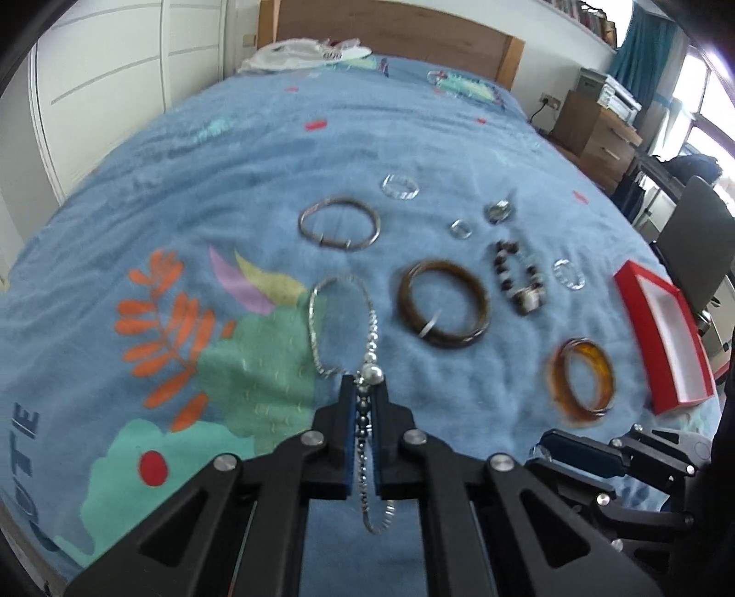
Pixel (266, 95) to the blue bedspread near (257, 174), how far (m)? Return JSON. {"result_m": 0.49}
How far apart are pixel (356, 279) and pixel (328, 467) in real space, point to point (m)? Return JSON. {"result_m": 0.15}
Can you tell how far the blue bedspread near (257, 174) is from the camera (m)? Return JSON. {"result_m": 0.27}
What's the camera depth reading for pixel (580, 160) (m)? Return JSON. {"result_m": 1.18}
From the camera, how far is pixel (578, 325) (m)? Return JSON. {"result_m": 0.21}
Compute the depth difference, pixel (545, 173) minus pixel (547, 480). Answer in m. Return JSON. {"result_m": 0.36}
